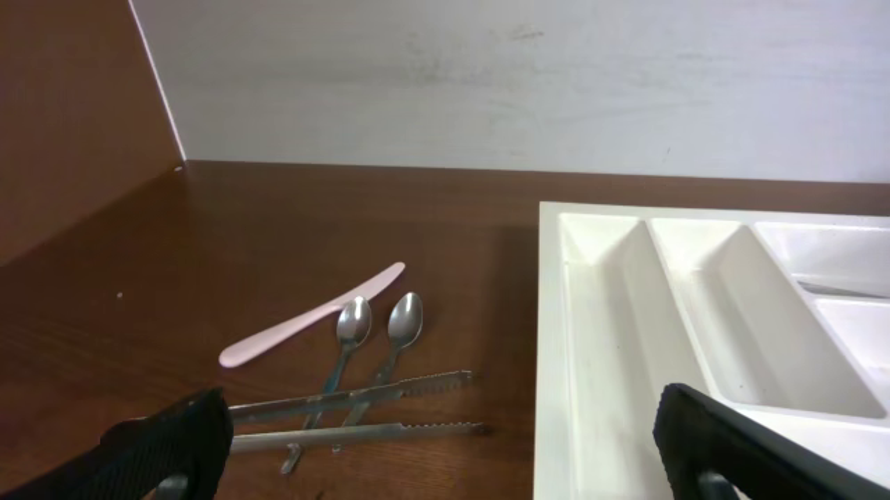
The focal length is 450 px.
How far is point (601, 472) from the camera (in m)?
0.261
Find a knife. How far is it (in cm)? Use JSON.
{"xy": [245, 349], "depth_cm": 34.6}
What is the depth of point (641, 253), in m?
0.389
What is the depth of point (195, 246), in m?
0.485
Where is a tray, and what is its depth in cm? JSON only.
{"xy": [675, 303], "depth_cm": 30.4}
